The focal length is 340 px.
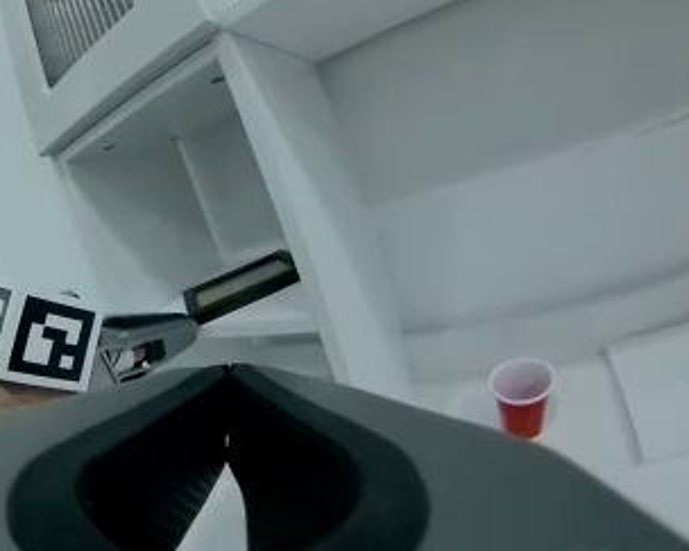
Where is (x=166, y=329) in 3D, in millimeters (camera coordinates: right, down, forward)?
(-154, 54, 280)

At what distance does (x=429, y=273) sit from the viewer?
0.511 metres

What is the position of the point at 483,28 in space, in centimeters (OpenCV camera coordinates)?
(19.1, -28.6, 36.2)

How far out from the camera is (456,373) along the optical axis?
567 mm

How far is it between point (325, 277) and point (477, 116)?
29.4cm

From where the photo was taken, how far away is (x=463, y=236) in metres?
0.480

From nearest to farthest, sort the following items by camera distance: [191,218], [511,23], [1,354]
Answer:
[1,354]
[511,23]
[191,218]

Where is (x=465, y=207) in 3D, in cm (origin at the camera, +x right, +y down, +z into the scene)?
(16.3, -8.5, 46.3)

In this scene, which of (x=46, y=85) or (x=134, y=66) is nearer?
(x=134, y=66)

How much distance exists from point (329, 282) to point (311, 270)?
2.8 centimetres

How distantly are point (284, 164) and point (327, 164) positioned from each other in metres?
0.107

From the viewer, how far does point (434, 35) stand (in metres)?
0.376

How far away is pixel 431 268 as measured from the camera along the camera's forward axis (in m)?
0.509

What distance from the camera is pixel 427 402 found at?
0.555 m

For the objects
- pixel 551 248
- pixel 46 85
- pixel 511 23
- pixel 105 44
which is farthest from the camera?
pixel 551 248

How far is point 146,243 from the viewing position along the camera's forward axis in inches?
16.56

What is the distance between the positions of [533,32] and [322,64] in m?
0.274

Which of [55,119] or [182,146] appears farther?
[182,146]

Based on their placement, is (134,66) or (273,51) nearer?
(134,66)

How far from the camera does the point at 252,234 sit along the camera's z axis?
0.551m

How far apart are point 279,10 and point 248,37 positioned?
4.1 centimetres

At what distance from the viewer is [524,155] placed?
0.420 m

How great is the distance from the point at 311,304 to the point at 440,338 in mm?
321
